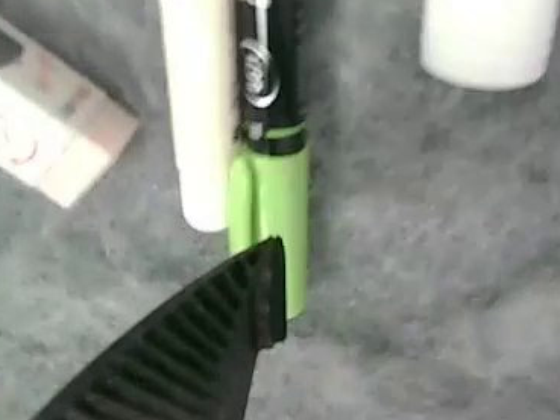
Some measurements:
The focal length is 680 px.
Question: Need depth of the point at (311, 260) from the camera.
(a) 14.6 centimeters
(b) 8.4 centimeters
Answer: a

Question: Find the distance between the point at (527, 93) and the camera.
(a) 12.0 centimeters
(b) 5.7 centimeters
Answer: a

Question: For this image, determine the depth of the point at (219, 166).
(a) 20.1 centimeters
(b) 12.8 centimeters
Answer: b

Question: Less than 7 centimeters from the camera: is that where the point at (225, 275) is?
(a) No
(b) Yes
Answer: a

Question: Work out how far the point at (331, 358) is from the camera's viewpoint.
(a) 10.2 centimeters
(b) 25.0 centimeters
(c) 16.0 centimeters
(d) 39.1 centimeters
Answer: c

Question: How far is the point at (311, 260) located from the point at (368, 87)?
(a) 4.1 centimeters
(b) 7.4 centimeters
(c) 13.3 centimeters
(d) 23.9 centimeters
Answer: a

